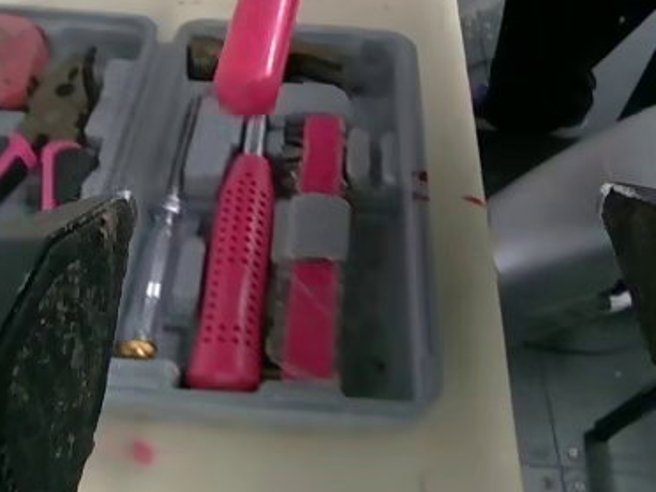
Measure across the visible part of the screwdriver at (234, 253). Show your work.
True size ≈ 2.2 cm
Endpoints: (210, 251), (269, 256)
Apparent size = √((269 − 210)² + (256 − 251)²) = 59 px
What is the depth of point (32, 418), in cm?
6.6
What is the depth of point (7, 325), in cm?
6.3
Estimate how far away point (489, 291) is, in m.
0.259
